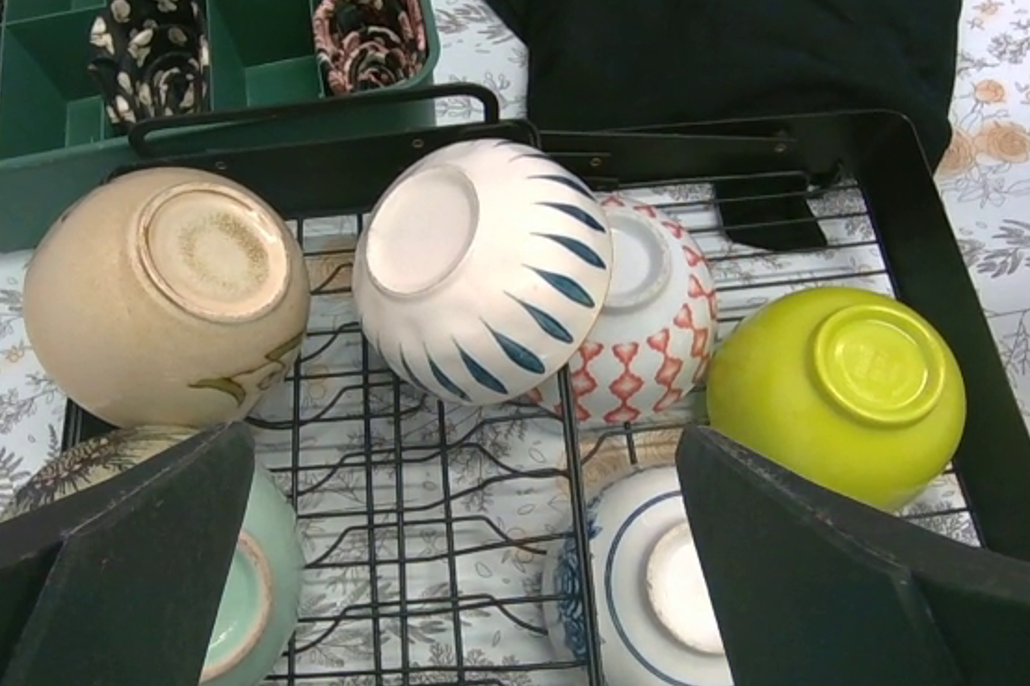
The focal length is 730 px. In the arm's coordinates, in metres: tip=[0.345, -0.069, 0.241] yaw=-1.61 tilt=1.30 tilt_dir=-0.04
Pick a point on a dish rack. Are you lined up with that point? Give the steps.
Dish rack: at (417, 681)
Going straight down, the gripper lands at: (478, 581)
Error right in the picture: about -0.027 m
Error up in the picture: about -0.044 m
Picture right, in the arm's axes = (cos(yaw), sin(yaw)) = (cos(-1.61), sin(-1.61)) = (-0.039, -0.999)
Picture up, in the arm's axes = (-sin(yaw), cos(yaw)) = (0.999, -0.039)
Move = error right * picture right + error up * picture up = -0.027 * (-0.039, -0.999) + (-0.044) * (0.999, -0.039) = (-0.043, 0.029) m
Goal = tip + move = (0.345, -0.069) + (-0.043, 0.029) = (0.302, -0.040) m
Distance to move = sqrt((-0.043)^2 + 0.029^2) = 0.052 m
Lined up (within 0.02 m)? 0.052 >= 0.02, so no
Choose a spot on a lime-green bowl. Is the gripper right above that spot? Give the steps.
Lime-green bowl: at (833, 383)
Going straight down, the gripper lands at: (478, 581)
Error right in the picture: about 0.144 m
Error up in the picture: about 0.065 m
Picture right, in the arm's axes = (cos(yaw), sin(yaw)) = (cos(-1.61), sin(-1.61)) = (-0.039, -0.999)
Picture up, in the arm's axes = (-sin(yaw), cos(yaw)) = (0.999, -0.039)
Move = error right * picture right + error up * picture up = 0.144 * (-0.039, -0.999) + 0.065 * (0.999, -0.039) = (0.059, -0.146) m
Goal = tip + move = (0.345, -0.069) + (0.059, -0.146) = (0.404, -0.215) m
Distance to move = sqrt(0.059^2 + (-0.146)^2) = 0.157 m
Lined up (within 0.02 m)? 0.157 >= 0.02, so no
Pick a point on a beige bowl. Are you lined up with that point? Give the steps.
Beige bowl: at (164, 292)
Going straight down, the gripper lands at: (478, 581)
Error right in the picture: about -0.111 m
Error up in the picture: about 0.083 m
Picture right, in the arm's axes = (cos(yaw), sin(yaw)) = (cos(-1.61), sin(-1.61)) = (-0.039, -0.999)
Picture up, in the arm's axes = (-sin(yaw), cos(yaw)) = (0.999, -0.039)
Move = error right * picture right + error up * picture up = -0.111 * (-0.039, -0.999) + 0.083 * (0.999, -0.039) = (0.087, 0.108) m
Goal = tip + move = (0.345, -0.069) + (0.087, 0.108) = (0.432, 0.039) m
Distance to move = sqrt(0.087^2 + 0.108^2) = 0.139 m
Lined up (within 0.02 m)? 0.139 >= 0.02, so no
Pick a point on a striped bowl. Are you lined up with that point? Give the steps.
Striped bowl: at (482, 263)
Going straight down, the gripper lands at: (478, 581)
Error right in the picture: about 0.003 m
Error up in the picture: about 0.091 m
Picture right, in the arm's axes = (cos(yaw), sin(yaw)) = (cos(-1.61), sin(-1.61)) = (-0.039, -0.999)
Picture up, in the arm's axes = (-sin(yaw), cos(yaw)) = (0.999, -0.039)
Move = error right * picture right + error up * picture up = 0.003 * (-0.039, -0.999) + 0.091 * (0.999, -0.039) = (0.091, -0.007) m
Goal = tip + move = (0.345, -0.069) + (0.091, -0.007) = (0.436, -0.076) m
Distance to move = sqrt(0.091^2 + (-0.007)^2) = 0.091 m
Lined up (within 0.02 m)? 0.091 >= 0.02, so no
